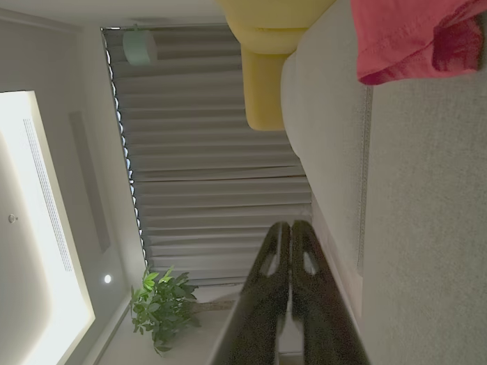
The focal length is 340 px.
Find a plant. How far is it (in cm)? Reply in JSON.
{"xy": [161, 304], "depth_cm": 333.6}
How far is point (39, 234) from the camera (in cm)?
290.6
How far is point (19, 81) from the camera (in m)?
2.534
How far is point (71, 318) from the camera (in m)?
3.279
